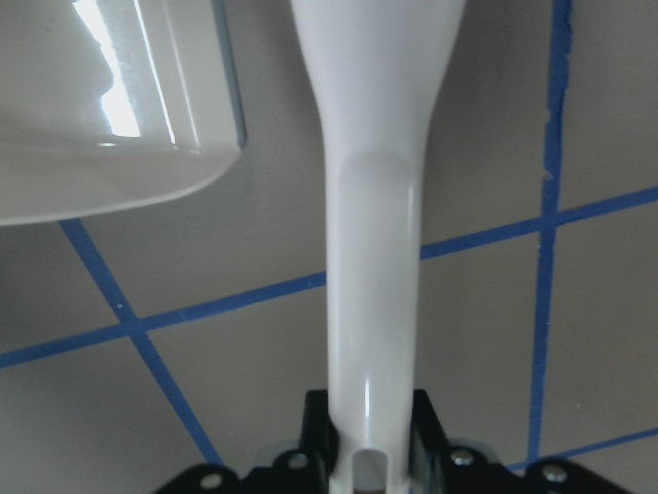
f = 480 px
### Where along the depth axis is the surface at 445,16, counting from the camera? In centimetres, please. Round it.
12cm.

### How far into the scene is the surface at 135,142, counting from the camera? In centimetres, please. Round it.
21cm.

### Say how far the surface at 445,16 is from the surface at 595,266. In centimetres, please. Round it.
22cm.

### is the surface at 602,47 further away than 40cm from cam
No.

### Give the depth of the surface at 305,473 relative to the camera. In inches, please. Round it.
4in.

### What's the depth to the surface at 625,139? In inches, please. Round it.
10in.

